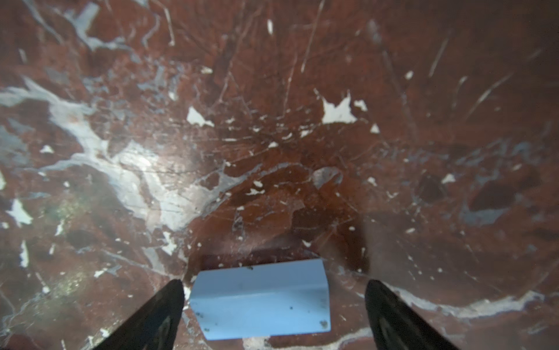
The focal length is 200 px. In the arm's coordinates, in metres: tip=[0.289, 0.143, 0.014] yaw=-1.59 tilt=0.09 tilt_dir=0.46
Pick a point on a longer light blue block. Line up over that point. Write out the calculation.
Longer light blue block: pixel (272, 299)
Where the gripper would land: (270, 289)
Error right in the picture ≈ 0.001 m
Error up in the picture ≈ 0.005 m, after correcting for the viewing angle (in raw pixels, the point is below the landing spot)
Picture right, in the arm's axes = (cos(yaw), sin(yaw)) = (cos(-1.59), sin(-1.59)) = (-0.019, -1.000)
Picture up, in the arm's axes = (-sin(yaw), cos(yaw)) = (1.000, -0.019)
Move = error right × picture right + error up × picture up = 0.001 × (-0.019, -1.000) + 0.005 × (1.000, -0.019) = (0.005, -0.001) m
Goal = tip + move = (0.289, 0.143) + (0.005, -0.001) = (0.294, 0.142) m
Distance to move = √(0.005² + (-0.001)²) = 0.005 m
Lined up before the move (within 0.02 m)? 0.005 < 0.02, so yes
